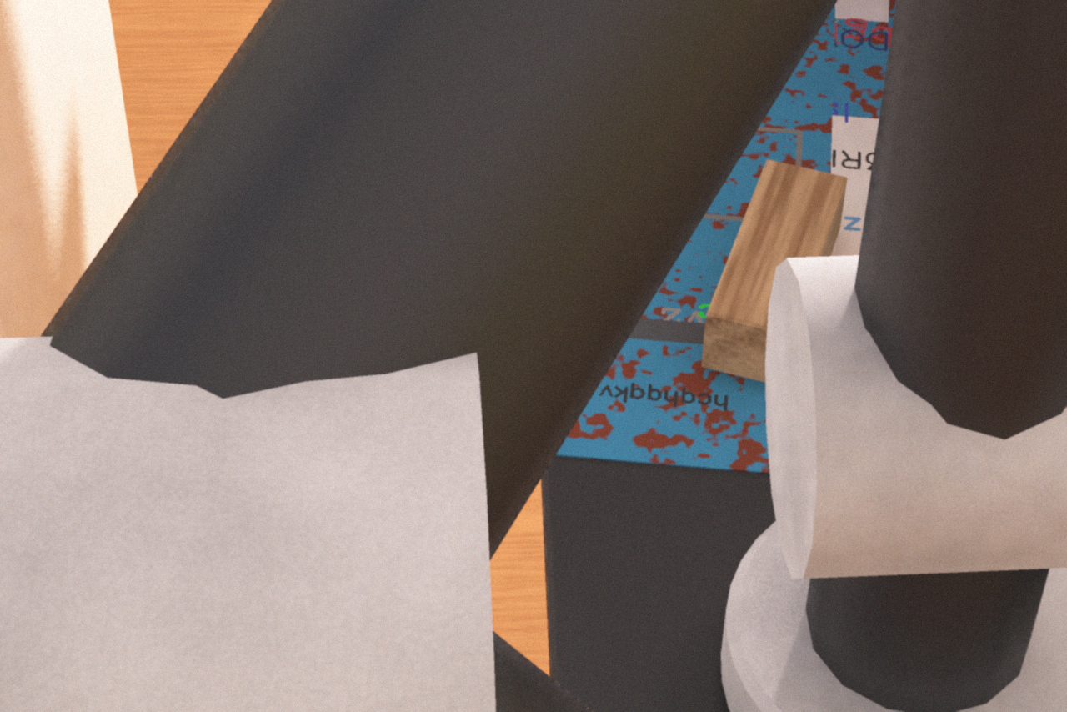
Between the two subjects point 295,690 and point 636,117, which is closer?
point 295,690

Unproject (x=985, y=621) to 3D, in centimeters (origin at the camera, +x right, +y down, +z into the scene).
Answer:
(15.3, 9.0, 81.7)

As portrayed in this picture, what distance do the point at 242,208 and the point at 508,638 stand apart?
53.99 inches

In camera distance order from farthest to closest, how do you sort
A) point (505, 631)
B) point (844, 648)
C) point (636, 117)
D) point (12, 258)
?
1. point (505, 631)
2. point (12, 258)
3. point (844, 648)
4. point (636, 117)

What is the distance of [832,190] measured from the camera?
40.90 inches

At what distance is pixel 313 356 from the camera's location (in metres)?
0.36

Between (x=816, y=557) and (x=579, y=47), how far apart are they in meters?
0.41

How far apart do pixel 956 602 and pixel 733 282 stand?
0.764 feet

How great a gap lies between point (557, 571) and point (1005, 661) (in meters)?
0.18

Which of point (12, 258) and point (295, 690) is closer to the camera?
point (295, 690)

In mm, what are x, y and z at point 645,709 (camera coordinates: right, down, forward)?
(42, 131, 895)

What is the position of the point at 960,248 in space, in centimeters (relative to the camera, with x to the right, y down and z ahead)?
(12.3, -3.1, 69.5)

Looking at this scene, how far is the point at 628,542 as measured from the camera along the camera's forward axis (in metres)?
0.95

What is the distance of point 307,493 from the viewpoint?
1.132ft

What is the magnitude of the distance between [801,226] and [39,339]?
2.213 ft

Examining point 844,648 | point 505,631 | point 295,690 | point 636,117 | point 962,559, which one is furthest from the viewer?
point 505,631

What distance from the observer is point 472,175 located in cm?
37.0

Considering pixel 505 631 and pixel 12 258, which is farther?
pixel 505 631

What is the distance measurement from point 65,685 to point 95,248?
123.7 centimetres

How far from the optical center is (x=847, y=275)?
0.77 meters

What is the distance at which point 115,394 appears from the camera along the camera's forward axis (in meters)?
0.36

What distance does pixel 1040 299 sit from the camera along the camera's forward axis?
2.303 ft

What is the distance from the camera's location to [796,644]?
87.3cm
